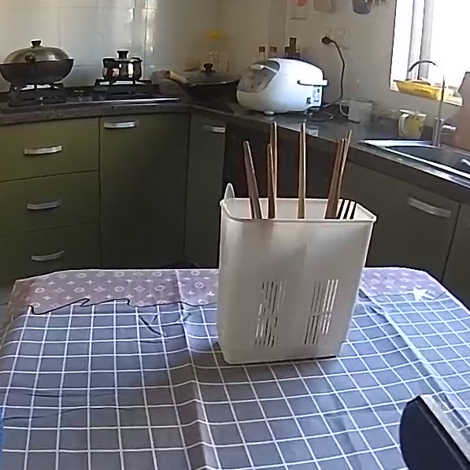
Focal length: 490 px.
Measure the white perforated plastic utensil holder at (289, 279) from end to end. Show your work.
Actual size ≈ 16.1 cm
Opposite edges: (294, 359), (297, 202)
Apparent size = √((297 - 294)² + (359 - 202)²) = 157 px
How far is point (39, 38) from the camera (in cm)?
201.7
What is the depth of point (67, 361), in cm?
47.4
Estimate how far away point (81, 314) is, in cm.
55.8
